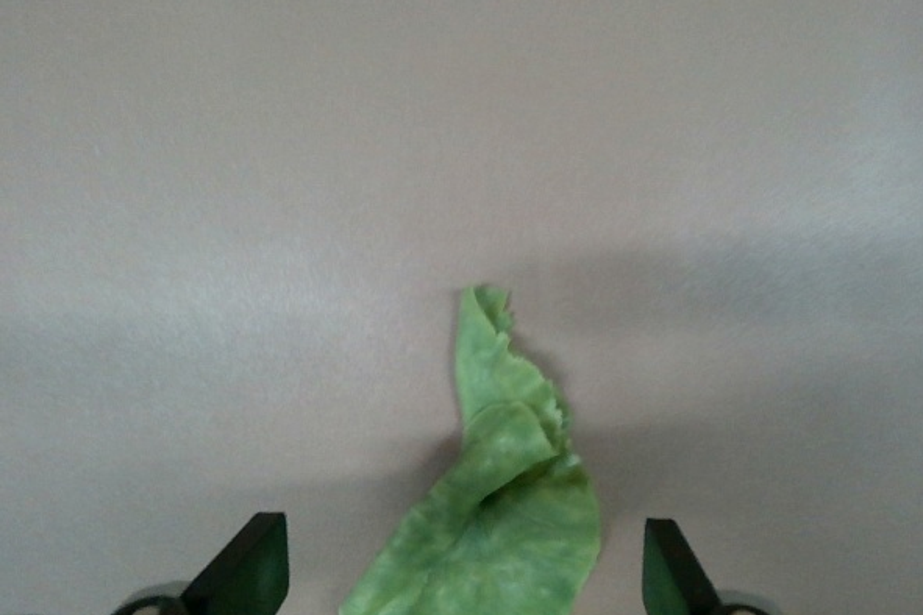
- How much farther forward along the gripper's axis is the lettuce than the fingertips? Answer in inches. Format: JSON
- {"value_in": 2.5}
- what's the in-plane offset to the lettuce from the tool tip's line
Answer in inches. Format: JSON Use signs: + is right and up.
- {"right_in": 0.0, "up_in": -1.6}
